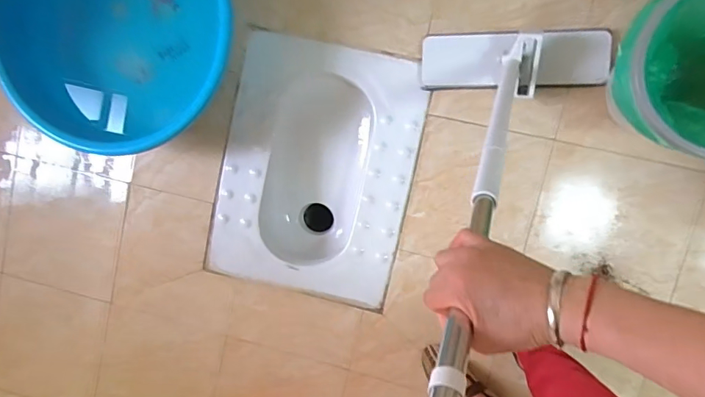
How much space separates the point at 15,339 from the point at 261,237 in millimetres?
742

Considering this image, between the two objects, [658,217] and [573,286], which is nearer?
[573,286]

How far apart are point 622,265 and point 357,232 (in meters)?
0.55

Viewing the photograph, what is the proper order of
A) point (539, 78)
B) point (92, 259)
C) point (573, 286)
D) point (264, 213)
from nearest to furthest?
point (573, 286)
point (539, 78)
point (264, 213)
point (92, 259)

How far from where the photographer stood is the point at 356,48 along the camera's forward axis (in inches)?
39.38

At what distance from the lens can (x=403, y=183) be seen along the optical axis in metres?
1.01

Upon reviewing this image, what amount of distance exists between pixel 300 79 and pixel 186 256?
0.50 m

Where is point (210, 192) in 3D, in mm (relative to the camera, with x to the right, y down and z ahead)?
(-351, -16, 1149)

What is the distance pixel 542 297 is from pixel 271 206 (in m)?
0.82

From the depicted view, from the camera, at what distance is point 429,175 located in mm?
1004

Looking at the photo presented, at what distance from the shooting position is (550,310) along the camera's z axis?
33.5cm

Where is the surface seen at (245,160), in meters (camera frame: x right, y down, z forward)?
(-0.245, -0.086, 1.058)

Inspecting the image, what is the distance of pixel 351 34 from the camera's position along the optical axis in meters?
1.00

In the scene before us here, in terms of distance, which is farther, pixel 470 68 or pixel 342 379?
pixel 342 379

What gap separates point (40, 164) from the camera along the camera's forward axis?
1.19 metres

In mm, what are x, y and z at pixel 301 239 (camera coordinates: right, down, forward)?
(-124, 98, 1115)

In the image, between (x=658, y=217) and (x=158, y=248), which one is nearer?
(x=658, y=217)

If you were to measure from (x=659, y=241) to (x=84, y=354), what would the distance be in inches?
55.74

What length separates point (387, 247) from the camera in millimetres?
1036

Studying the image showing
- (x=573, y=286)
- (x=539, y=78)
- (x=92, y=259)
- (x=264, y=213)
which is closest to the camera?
(x=573, y=286)

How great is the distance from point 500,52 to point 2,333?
1.41 metres

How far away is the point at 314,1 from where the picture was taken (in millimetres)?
988

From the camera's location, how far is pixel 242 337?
1.09 meters
